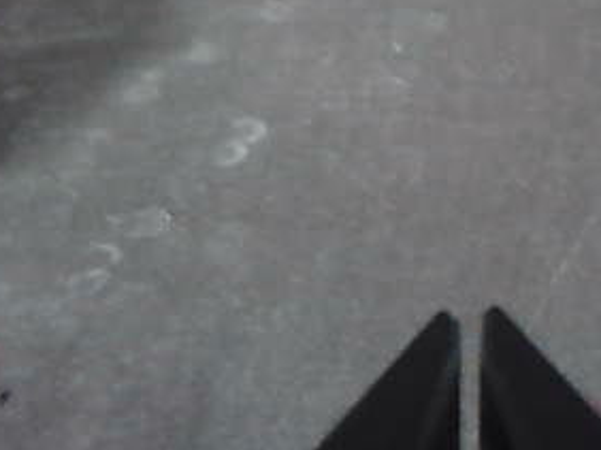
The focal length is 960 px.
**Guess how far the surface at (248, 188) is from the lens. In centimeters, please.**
34.9

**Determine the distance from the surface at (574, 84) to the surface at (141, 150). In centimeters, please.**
17.0

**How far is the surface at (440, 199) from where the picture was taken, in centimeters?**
32.9

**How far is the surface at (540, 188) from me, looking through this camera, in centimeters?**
32.6

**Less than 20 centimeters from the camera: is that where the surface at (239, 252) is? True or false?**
False.

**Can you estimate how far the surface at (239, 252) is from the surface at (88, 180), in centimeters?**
7.5

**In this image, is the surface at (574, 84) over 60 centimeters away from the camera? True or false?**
False.

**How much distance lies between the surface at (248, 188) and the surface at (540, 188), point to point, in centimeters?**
10.3

